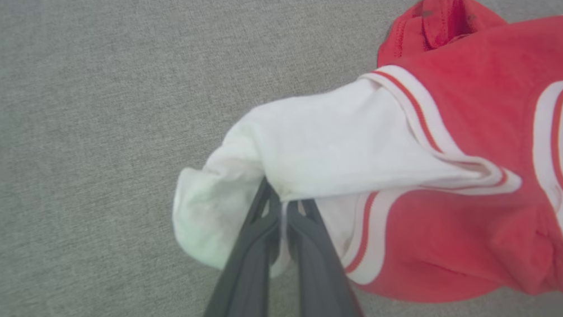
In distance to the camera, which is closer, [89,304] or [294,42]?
[89,304]

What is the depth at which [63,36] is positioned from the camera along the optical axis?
0.183 metres

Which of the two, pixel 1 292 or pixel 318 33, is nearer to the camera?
pixel 1 292

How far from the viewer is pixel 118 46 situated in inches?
7.21

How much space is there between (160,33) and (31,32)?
8.7 cm

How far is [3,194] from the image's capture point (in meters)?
0.146

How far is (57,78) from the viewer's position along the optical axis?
0.564 ft

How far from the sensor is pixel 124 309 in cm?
13.4

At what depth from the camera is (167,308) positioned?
0.137 m

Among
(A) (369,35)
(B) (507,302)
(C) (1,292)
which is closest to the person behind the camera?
(C) (1,292)

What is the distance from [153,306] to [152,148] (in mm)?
84

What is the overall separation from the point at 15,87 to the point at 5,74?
0.046 feet

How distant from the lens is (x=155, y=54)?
18.3cm

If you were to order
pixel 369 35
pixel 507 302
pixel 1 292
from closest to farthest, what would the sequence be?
pixel 1 292, pixel 507 302, pixel 369 35

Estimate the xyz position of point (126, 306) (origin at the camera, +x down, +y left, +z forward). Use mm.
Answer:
(73, 77, 135)

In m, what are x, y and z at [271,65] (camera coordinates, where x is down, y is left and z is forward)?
(-0.063, 0.007, 0.187)

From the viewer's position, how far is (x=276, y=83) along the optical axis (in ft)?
0.599

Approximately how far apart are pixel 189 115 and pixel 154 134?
0.076 ft

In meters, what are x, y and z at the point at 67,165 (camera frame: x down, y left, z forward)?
(0.004, 0.119, 0.154)

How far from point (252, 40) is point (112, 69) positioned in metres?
0.093

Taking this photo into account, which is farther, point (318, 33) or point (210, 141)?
point (318, 33)

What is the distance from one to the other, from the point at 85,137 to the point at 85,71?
0.047m

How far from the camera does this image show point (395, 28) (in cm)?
20.0
